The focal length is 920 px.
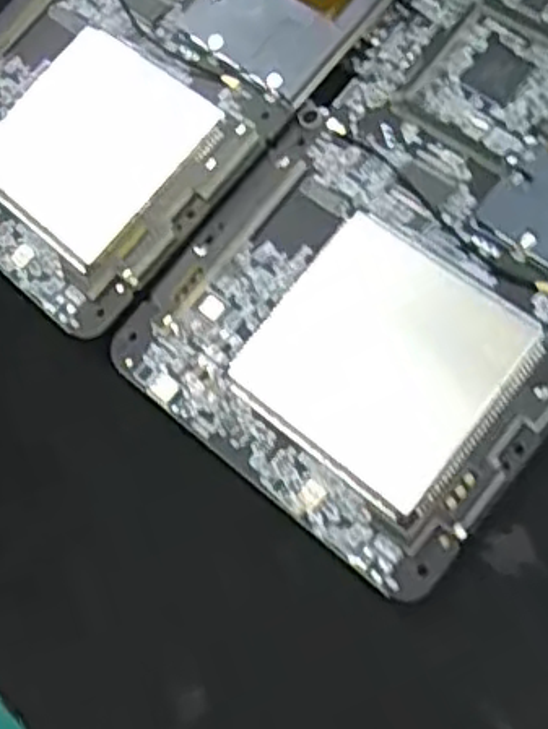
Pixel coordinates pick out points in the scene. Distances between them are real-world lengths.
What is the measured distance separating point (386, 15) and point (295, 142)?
0.031m

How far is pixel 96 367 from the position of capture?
0.178m

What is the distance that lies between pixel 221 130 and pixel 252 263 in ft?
0.091

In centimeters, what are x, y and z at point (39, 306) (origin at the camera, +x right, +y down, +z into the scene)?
(-4.7, -1.2, 17.9)

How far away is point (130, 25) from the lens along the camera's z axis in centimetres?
19.0

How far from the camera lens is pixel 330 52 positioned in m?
0.177

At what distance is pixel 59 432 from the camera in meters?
0.179

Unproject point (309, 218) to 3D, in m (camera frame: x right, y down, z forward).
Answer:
(0.007, -0.028, 0.176)

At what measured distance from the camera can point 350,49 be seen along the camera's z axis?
179 millimetres

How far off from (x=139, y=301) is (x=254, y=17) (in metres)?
0.062

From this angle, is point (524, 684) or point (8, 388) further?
point (8, 388)

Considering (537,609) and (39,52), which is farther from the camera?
(39,52)

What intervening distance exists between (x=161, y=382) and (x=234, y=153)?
0.047 meters

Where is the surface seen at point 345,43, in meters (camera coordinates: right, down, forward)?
(0.014, -0.064, 0.178)

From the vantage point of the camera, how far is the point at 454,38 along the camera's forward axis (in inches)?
6.94

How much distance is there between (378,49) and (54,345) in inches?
3.43

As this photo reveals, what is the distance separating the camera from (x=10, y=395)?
0.181 m

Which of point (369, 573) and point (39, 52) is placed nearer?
point (369, 573)

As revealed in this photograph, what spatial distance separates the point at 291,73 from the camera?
17.7cm

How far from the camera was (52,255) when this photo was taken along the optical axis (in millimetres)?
180

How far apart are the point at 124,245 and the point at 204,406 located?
0.114 ft
